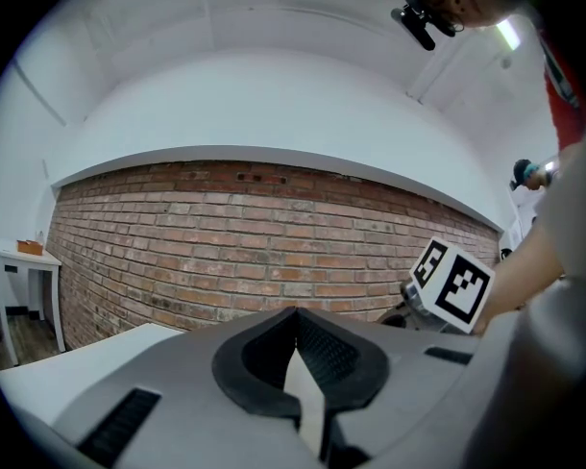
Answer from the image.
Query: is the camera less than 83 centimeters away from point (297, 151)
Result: Yes
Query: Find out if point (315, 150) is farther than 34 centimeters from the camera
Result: Yes
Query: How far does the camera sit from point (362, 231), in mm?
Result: 639
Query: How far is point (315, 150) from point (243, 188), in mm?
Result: 350
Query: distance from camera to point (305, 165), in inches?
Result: 24.2
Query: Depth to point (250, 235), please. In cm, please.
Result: 57.1
